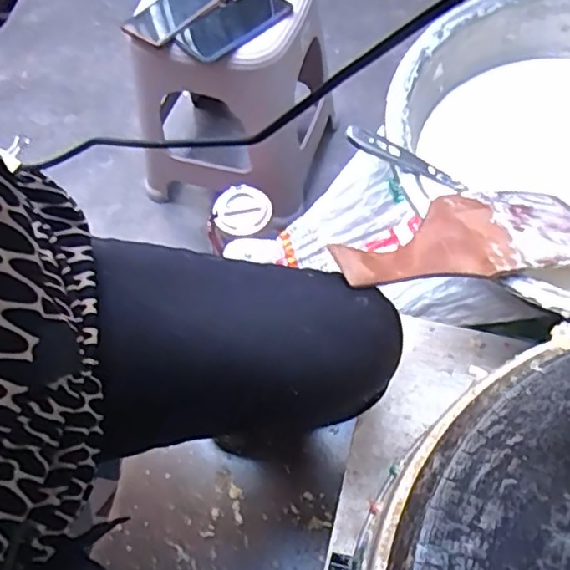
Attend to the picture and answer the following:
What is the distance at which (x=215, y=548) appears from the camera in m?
0.835

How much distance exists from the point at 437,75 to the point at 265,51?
0.835 feet

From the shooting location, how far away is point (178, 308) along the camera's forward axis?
1.611 ft

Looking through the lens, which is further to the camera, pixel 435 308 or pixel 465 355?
pixel 435 308

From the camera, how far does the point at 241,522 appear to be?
85.0 cm

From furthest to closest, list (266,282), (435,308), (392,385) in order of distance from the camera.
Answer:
(435,308)
(392,385)
(266,282)

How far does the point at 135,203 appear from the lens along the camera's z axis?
1.181 metres

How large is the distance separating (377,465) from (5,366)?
0.426m

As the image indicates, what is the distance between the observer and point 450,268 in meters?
0.565

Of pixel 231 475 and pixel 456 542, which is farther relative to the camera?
pixel 231 475

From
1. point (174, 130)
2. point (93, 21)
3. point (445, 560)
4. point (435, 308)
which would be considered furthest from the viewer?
point (93, 21)

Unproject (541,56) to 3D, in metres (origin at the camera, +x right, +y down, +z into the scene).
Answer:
(0.335, -0.299, 0.819)

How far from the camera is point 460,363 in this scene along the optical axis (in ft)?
2.196

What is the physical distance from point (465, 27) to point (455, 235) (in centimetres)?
33.4

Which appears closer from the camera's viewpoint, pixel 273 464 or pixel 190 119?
pixel 273 464

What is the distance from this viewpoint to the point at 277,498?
2.821 ft

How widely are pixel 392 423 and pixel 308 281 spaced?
0.205 metres

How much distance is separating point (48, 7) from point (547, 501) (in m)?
1.570

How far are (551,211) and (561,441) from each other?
0.281 m

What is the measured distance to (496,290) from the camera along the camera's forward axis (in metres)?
0.724

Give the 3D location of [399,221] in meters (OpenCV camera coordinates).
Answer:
(0.151, -0.085, 0.824)

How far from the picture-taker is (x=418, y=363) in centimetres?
67.4

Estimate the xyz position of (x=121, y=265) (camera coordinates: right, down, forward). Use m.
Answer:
(-0.137, -0.016, 0.518)
